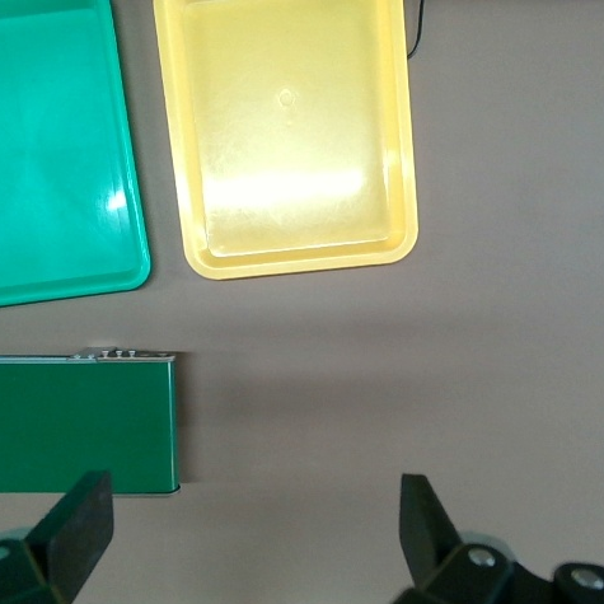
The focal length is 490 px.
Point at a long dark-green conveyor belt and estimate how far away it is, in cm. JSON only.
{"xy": [24, 426], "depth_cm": 53.5}
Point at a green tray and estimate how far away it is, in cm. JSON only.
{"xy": [12, 153], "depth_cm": 56.2}
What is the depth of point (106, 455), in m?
0.542
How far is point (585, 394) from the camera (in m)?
0.604
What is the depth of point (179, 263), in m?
0.579
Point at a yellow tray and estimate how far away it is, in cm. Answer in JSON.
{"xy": [290, 141], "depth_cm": 56.2}
